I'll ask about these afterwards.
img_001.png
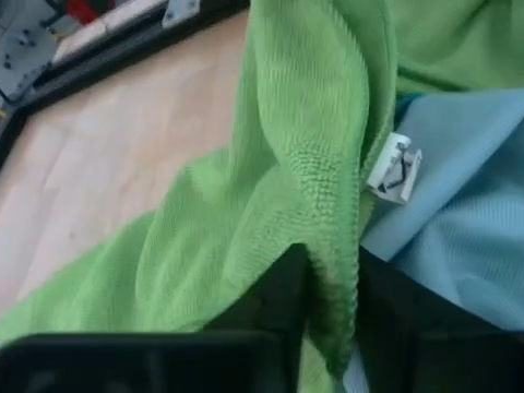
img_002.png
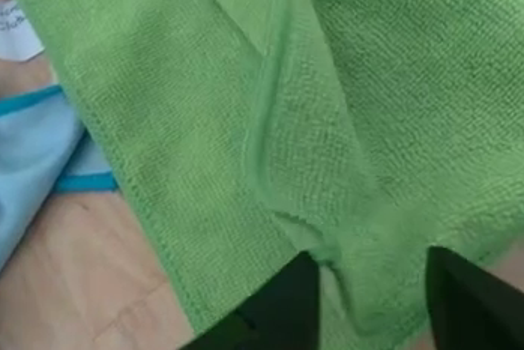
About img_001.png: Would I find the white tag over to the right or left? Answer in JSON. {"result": "right"}
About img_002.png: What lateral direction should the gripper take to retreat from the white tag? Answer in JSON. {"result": "right"}
